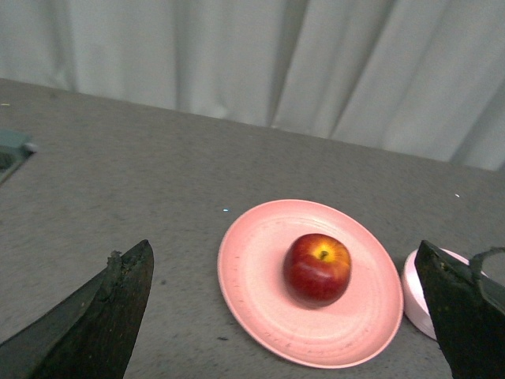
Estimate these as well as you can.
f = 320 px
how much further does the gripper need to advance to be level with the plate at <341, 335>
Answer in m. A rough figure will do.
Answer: 0.15 m.
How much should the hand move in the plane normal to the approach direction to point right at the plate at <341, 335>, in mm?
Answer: 92 mm to the right, 250 mm down.
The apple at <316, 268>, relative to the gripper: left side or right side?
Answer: Right.
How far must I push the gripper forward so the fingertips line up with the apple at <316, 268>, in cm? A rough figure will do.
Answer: 17 cm.
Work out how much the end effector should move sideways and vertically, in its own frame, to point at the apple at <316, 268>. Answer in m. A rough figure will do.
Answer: 0.06 m to the right, 0.17 m down.
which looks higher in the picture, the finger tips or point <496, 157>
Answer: Point <496, 157>.
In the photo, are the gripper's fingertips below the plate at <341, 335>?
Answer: No.
